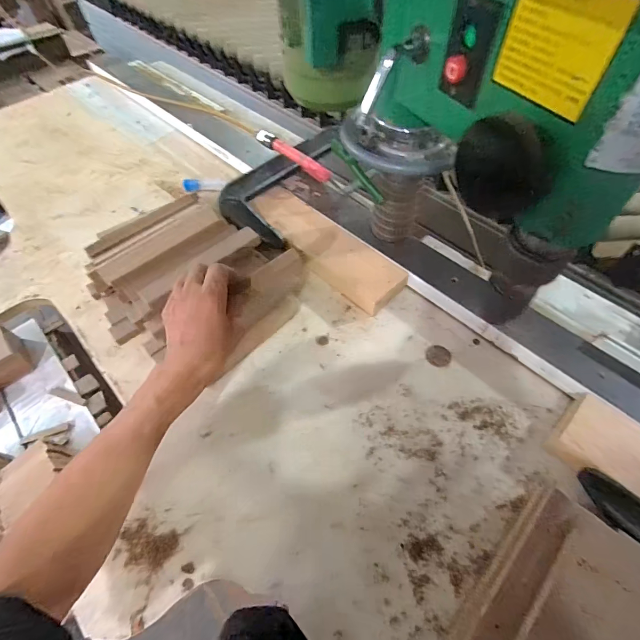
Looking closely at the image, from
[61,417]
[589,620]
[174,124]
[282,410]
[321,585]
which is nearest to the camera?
[589,620]

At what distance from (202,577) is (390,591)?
19.6 centimetres

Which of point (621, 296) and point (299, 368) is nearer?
point (299, 368)

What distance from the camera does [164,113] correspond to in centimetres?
90.6

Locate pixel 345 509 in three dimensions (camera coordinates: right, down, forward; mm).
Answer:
(29, 214, 402)

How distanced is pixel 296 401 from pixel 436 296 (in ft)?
0.851

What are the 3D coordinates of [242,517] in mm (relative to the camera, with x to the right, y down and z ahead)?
(-88, 224, 405)

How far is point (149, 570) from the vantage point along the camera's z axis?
383mm

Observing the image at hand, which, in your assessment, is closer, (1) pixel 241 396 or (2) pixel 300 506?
(2) pixel 300 506

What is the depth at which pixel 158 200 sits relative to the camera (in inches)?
29.07

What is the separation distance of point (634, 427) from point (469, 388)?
17.6cm

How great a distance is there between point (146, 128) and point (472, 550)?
41.51 inches

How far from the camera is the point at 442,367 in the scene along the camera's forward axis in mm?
500

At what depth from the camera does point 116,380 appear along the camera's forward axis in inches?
20.27

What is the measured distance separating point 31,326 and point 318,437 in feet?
6.477

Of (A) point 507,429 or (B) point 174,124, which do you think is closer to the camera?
(A) point 507,429

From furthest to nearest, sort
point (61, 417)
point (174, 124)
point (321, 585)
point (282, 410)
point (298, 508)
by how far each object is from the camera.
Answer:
point (61, 417) → point (174, 124) → point (282, 410) → point (298, 508) → point (321, 585)

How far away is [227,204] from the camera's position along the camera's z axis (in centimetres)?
62.4

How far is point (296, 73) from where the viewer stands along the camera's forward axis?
0.566 meters

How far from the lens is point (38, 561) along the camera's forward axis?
0.286 meters

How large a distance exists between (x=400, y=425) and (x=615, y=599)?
0.769 feet

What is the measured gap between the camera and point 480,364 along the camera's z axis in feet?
1.642

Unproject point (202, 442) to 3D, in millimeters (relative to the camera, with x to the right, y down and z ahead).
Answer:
(-148, 155, 449)
